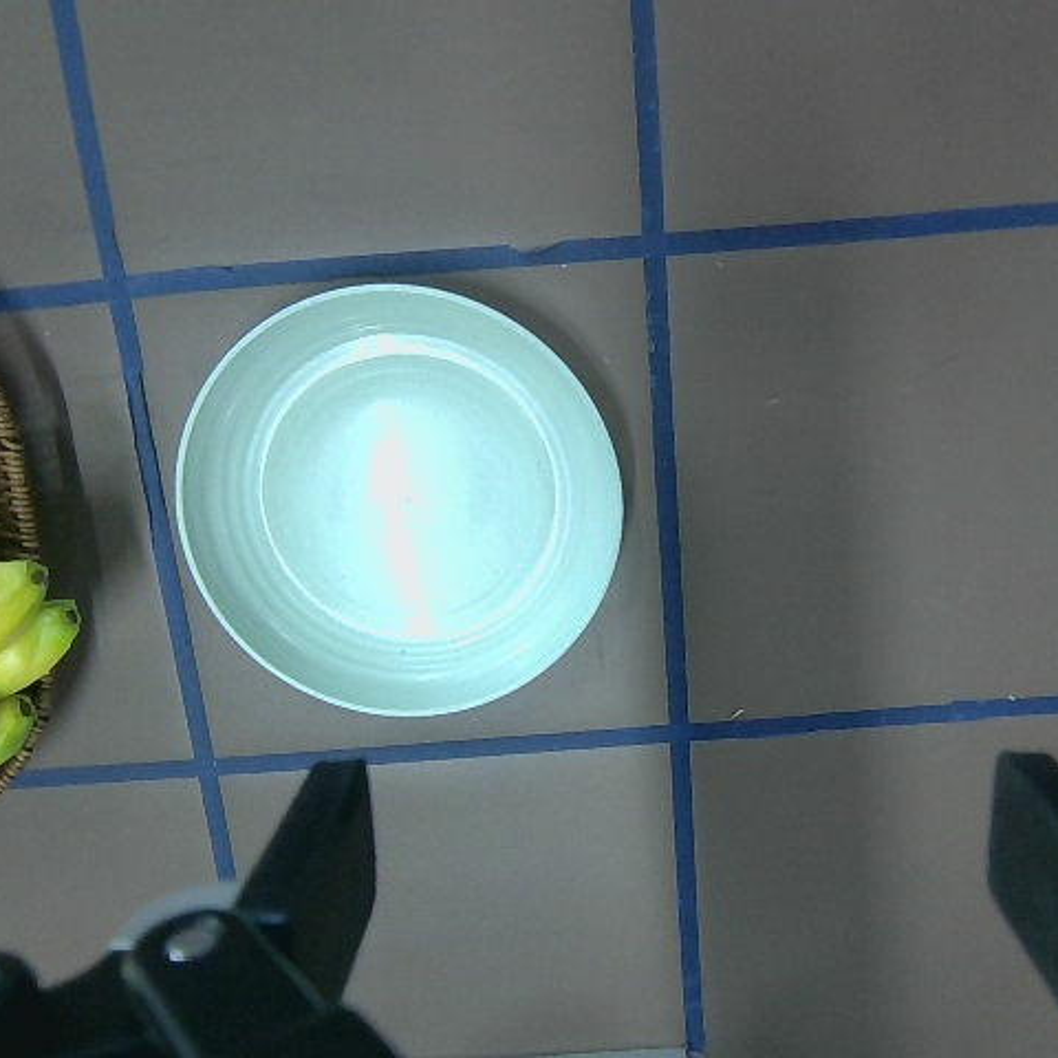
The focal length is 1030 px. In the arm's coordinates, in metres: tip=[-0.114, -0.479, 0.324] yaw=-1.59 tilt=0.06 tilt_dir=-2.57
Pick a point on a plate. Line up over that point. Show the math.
Plate: pixel (400, 486)
Going straight down, the gripper lands at: (624, 432)
Error right in the image ~ -0.103 m
Error up in the image ~ -0.022 m
Image right, in the arm's axes = (cos(yaw), sin(yaw)) = (cos(-1.59), sin(-1.59)) = (-0.019, -1.000)
Image up, in the arm's axes = (-sin(yaw), cos(yaw)) = (1.000, -0.019)
Move = error right * image right + error up * image up = -0.103 * (-0.019, -1.000) + (-0.022) * (1.000, -0.019) = (-0.020, 0.103) m
Target = tip + move = (-0.114, -0.479) + (-0.020, 0.103) = (-0.134, -0.376) m
Length of the move = sqrt((-0.020)**2 + 0.103**2) = 0.105 m
Lined up to begin with (within 0.02 m)? 0.105 >= 0.02, so no
